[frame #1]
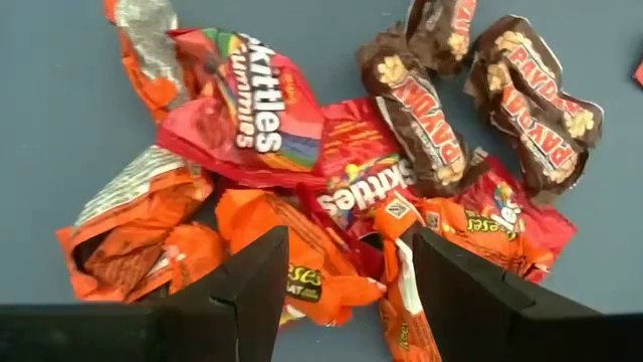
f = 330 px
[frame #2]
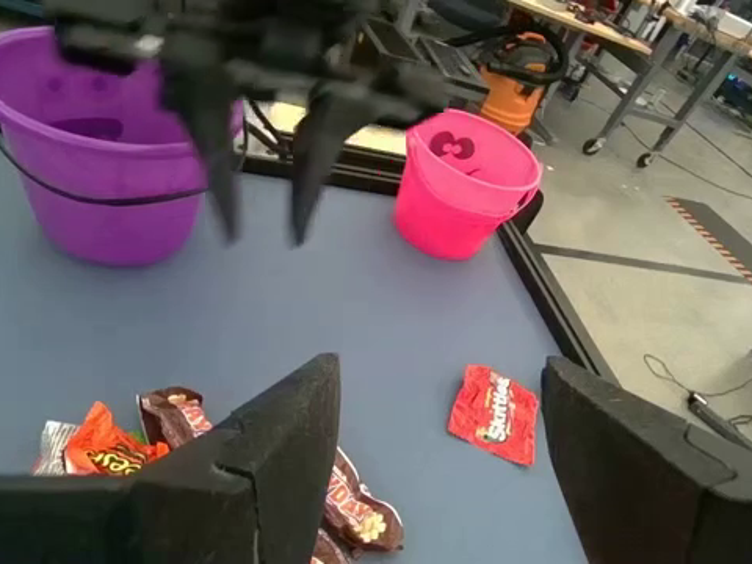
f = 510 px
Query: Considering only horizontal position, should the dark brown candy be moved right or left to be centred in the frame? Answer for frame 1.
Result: left
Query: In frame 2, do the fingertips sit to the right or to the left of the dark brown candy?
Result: right
